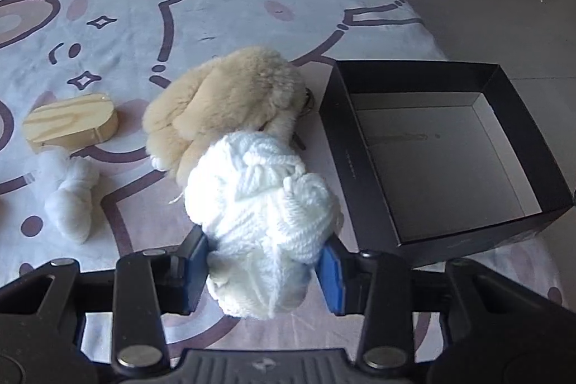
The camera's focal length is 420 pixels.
Q1. Scanning the photo from top to bottom, which of the fluffy beige plush toy or the white yarn ball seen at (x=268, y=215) would you reach last?
[1] the white yarn ball
[2] the fluffy beige plush toy
A1. 1

Q2. Does nudging the white yarn ball on its left side, as the camera sees it, move it closer or farther, relative to the wooden oval block seen at (x=72, y=124)?
[1] farther
[2] closer
A2. 1

Q3. If a vertical crop line were drawn between the fluffy beige plush toy and the wooden oval block seen at (x=72, y=124), which side, right or left, should you keep to retain the fluffy beige plush toy?
[1] left
[2] right
A3. 2

Q4. If a horizontal line swept down the image from its top edge, which would it touch first, the fluffy beige plush toy or the white yarn ball?
[1] the white yarn ball
[2] the fluffy beige plush toy
A4. 2

Q5. Which statement about distance from the camera is false: the wooden oval block seen at (x=72, y=124) is nearer or the white yarn ball is nearer?
[1] the white yarn ball is nearer
[2] the wooden oval block is nearer
A5. 2

Q6. Suppose a depth-based mist overlay is applied to the picture. Which of the wooden oval block seen at (x=72, y=124) or the white yarn ball would be hidden more by the mist?
[1] the white yarn ball
[2] the wooden oval block
A6. 2

